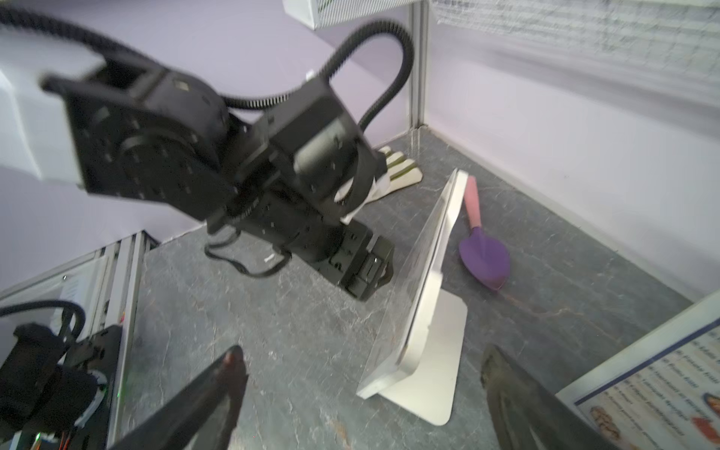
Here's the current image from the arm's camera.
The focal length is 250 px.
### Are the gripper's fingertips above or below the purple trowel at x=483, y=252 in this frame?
below

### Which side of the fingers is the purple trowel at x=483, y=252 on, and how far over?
right: 0.191 m

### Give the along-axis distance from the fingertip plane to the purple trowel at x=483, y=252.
0.275 m

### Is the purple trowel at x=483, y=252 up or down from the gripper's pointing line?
down

